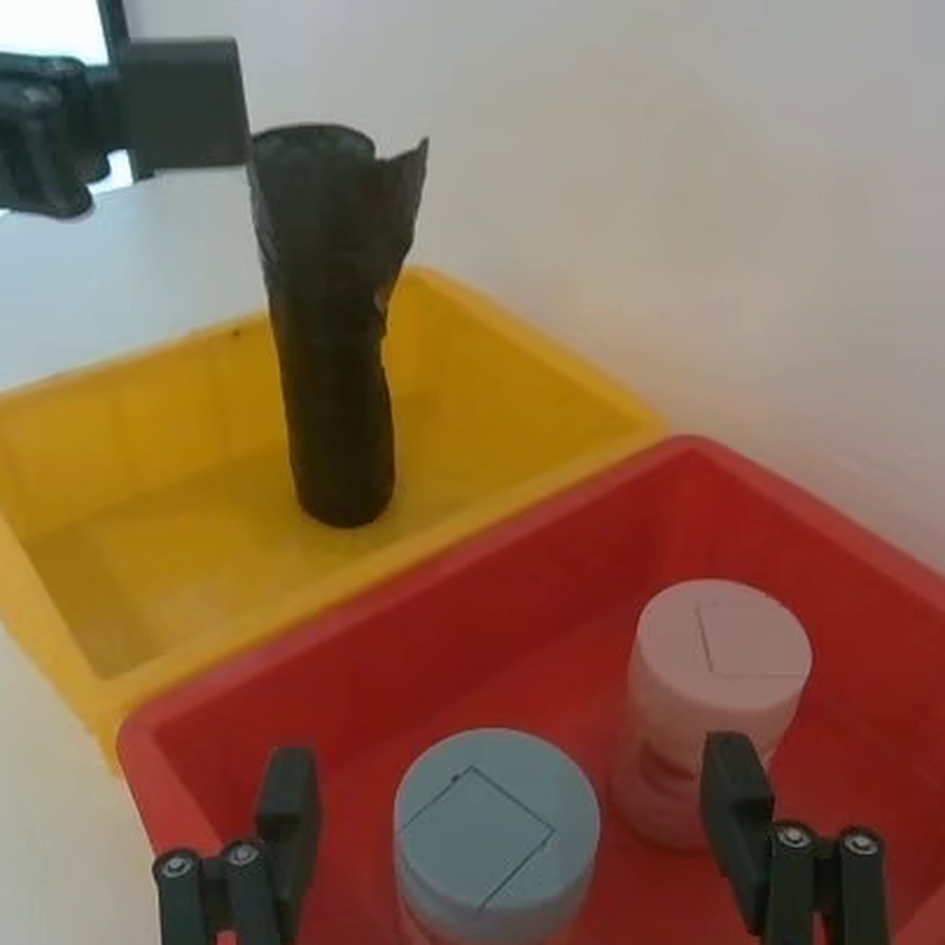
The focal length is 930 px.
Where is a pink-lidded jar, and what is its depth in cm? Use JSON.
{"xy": [724, 659], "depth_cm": 25.8}
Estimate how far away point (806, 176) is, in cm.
34.6
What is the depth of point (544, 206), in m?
0.463
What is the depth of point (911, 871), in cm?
29.9
